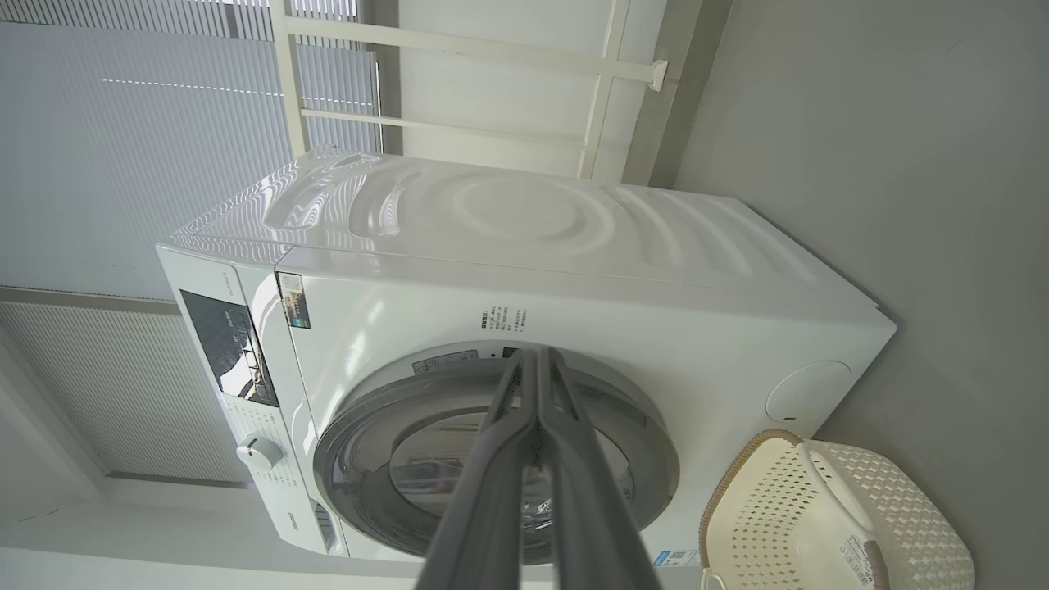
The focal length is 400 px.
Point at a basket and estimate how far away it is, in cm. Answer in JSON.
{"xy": [821, 523], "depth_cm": 54.1}
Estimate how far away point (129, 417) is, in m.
1.557
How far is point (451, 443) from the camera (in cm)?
49.4
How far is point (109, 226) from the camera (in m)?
1.190
